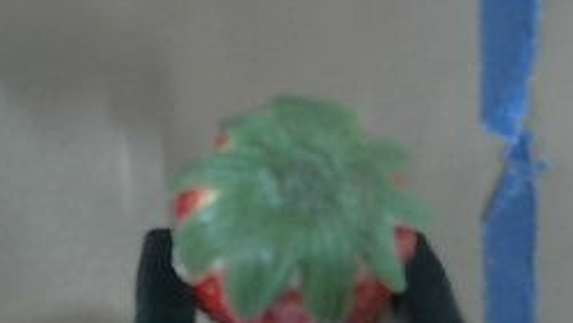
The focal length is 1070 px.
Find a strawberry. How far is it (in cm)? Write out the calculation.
Pixel: (292, 237)
Opposite edges: (211, 153), (388, 302)
Size in the image = √((388 - 211)² + (302 - 153)²) = 231 px
Real size ≈ 2.9 cm
Distance from the camera = focal length × real size / size in the image = 1070 × 2.9 / 231 = 13.4 cm
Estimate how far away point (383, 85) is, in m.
0.166
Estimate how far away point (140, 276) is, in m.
0.141
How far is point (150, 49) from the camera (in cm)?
15.6
